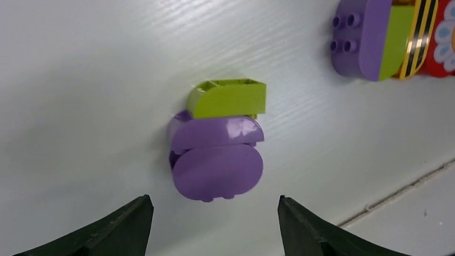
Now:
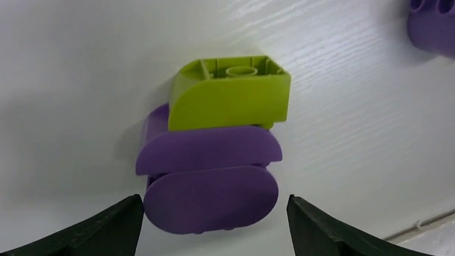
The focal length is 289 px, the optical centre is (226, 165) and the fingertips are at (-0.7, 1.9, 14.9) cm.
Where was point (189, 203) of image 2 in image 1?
[205, 172]
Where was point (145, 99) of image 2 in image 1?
[169, 107]
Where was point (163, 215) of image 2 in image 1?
[187, 182]
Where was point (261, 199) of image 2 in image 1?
[252, 169]
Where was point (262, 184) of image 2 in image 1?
[252, 157]
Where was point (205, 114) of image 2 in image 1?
[216, 107]
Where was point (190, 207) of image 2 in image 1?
[205, 175]
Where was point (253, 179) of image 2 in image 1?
[246, 153]
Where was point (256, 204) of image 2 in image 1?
[249, 173]
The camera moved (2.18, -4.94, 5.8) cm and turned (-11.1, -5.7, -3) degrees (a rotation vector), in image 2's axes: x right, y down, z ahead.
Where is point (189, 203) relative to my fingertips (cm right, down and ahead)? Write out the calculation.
In image 1: (205, 172)
Lens distortion: small
Without the rotation = (205, 172) rotated by (11.1, 5.7, 3) degrees = (235, 115)
Disparity in y = 115 − 203 = -88 px
Pixels from centre = 115 − 165 = -50 px
Depth = (focal length × move down − pixels from centre × move ahead) ÷ disparity = (289 × (-4.94) − (-50) × 5.8) ÷ (-88) = (-1427.66 − (-290)) ÷ (-88) = -1137.66 ÷ (-88) = 12.9 cm
Right of the camera = (x − centre x) × depth ÷ focal length = (189 − 226) × 12.9 ÷ 289 = -1.7 cm
Down from the camera = (y − centre y) × depth ÷ focal length = (203 − 165) × 12.9 ÷ 289 = 1.7 cm
From the fingertips = (right, down, depth) − fingertips = (-1.7, 1.7, 12.9) − (-0.7, 1.9, 14.9) = (-1.0, -0.2, -2.0) cm
Between the fingers? maybe
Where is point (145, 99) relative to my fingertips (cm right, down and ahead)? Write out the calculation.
In image 1: (169, 107)
Lens distortion: small
Without the rotation = (169, 107) rotated by (11.1, 5.7, 3) degrees = (201, 45)
Disparity in x = 201 − 145 = 56 px
Pixels from centre = 201 − 226 = -25 px
Depth = (focal length × move right − pixels from centre × move ahead) ÷ disparity = (289 × 2.18 − (-25) × 5.8) ÷ 56 = (630.02 − (-145)) ÷ 56 = 775.02 ÷ 56 = 13.8 cm
Right of the camera = (x − centre x) × depth ÷ focal length = (145 − 226) × 13.8 ÷ 289 = -3.9 cm
Down from the camera = (y − centre y) × depth ÷ focal length = (99 − 165) × 13.8 ÷ 289 = -3.2 cm
From the fingertips = (right, down, depth) − fingertips = (-3.9, -3.2, 13.8) − (-0.7, 1.9, 14.9) = (-3.2, -5.1, -1.1) cm
Between the fingers? no
